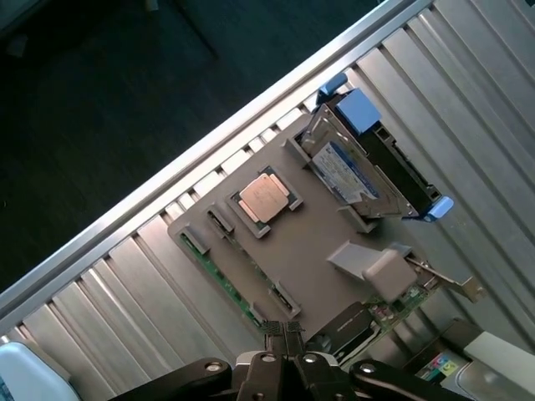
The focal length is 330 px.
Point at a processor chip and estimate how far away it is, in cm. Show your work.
Position in the image: (264, 196)
Opposite edges: (246, 213), (281, 183)
Size in pixels = sqrt((281 - 246)**2 + (213 - 183)**2) = 46 px
Physical size ~ 4.9 cm
Depth = focal length * physical size / size in pixels = 330 * 4.9 / 46 = 35.2 cm
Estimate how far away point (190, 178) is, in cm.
37.5
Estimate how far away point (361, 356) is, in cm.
37.0
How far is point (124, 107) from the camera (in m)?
1.21
